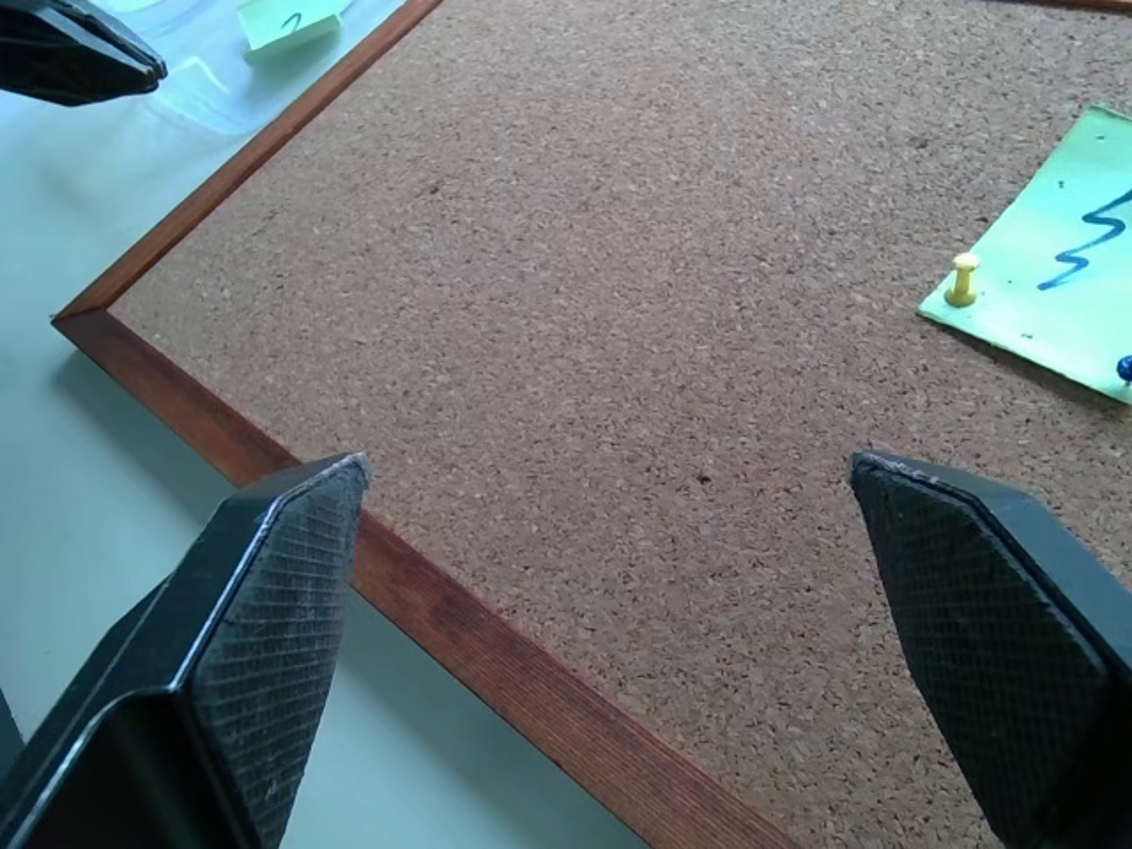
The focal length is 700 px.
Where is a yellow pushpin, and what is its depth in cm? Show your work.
Pixel: (961, 296)
Endpoints: (959, 307), (964, 254)
Apparent size = √((964 − 959)² + (307 − 254)²) = 53 px
Actual size ≈ 1.3 cm
Distance from the camera = focal length × actual size / apparent size = 700 × 1.3 / 53 = 17.2 cm
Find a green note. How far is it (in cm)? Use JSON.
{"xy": [1051, 278], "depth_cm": 17.5}
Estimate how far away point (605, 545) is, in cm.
17.1
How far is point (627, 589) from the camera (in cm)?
16.4
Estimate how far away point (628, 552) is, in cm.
16.8
